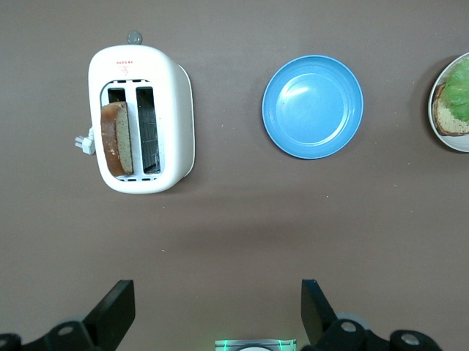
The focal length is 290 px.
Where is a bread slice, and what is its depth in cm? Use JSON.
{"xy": [114, 117], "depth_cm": 37.3}
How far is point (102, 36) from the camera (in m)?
0.546
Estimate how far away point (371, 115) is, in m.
0.581
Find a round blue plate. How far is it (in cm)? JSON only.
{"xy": [313, 96], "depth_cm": 56.4}
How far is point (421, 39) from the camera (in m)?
0.554
